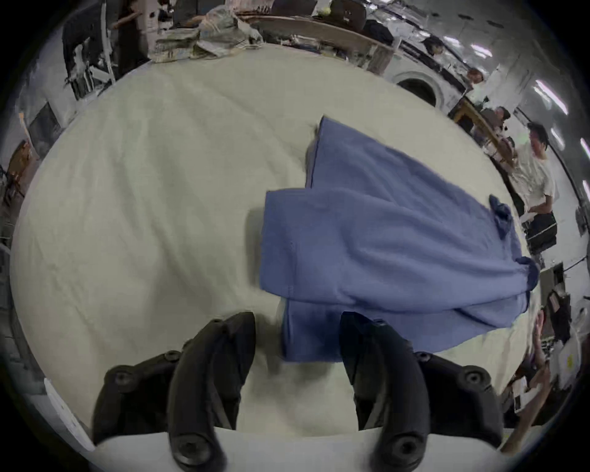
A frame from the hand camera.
- What's the depth of the spot at 222,141 in this frame?
[A] 23.9 cm [B] 43.5 cm [C] 13.2 cm
- [C] 13.2 cm
- What's the depth of the spot at 233,131 in this frame?
[A] 13.8 cm [B] 29.9 cm [C] 6.4 cm [D] 64.8 cm
- [A] 13.8 cm
- What's the depth of the spot at 386,147 in this frame?
[A] 34.4 cm [B] 16.1 cm
- [B] 16.1 cm
- What's the depth of the spot at 408,269 in this frame?
[A] 10.6 cm [B] 15.2 cm
- [B] 15.2 cm
